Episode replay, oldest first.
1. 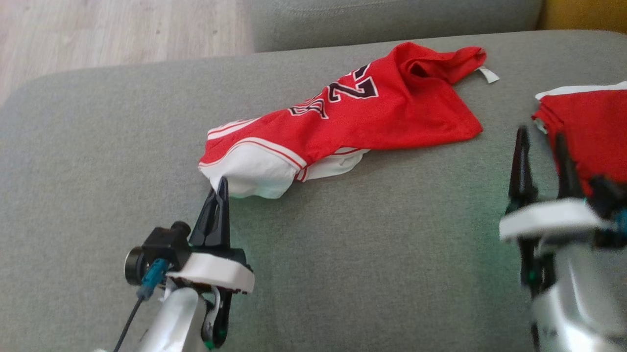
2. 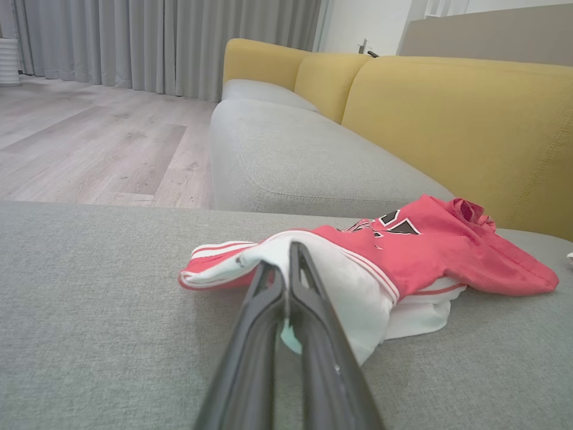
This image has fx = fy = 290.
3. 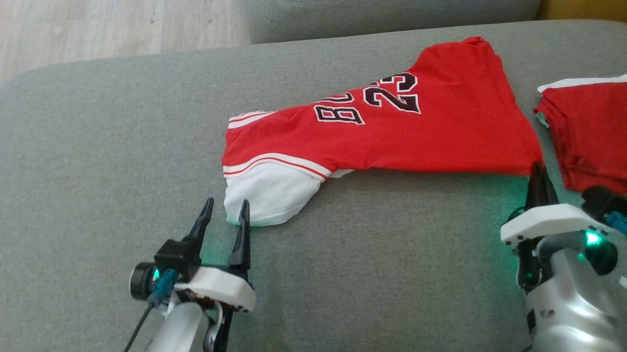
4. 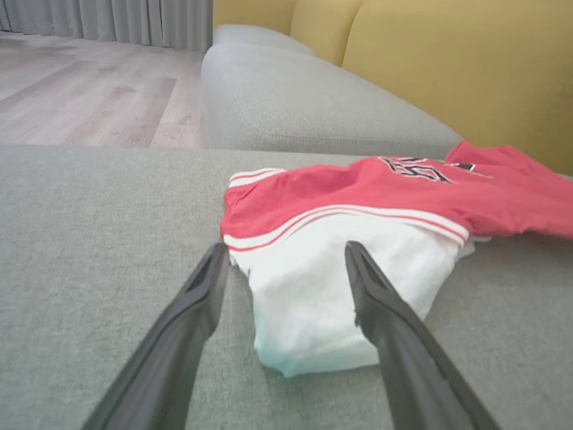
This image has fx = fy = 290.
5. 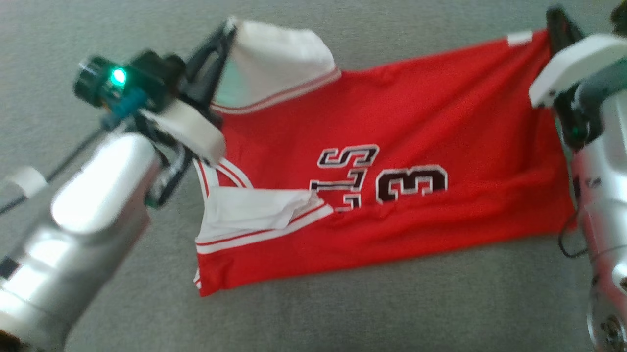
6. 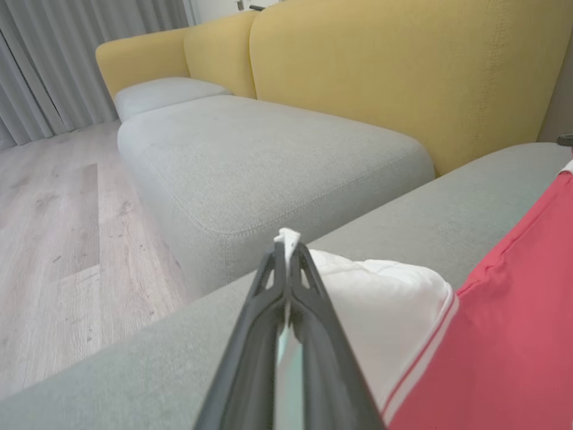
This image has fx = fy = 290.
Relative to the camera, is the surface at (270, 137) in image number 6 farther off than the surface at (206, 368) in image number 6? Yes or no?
yes
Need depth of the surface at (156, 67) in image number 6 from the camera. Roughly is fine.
Maybe 7 feet.
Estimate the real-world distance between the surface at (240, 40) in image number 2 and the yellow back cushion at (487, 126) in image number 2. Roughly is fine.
I get 8 feet.
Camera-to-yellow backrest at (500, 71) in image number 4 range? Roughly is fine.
I'd estimate 2 feet.
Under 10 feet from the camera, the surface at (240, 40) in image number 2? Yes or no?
yes
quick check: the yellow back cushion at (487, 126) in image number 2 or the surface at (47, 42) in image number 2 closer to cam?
The yellow back cushion at (487, 126) in image number 2, by the look of it.
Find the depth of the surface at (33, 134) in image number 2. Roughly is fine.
5 feet, roughly.
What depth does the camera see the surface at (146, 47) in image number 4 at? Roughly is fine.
About 10 feet from the camera.
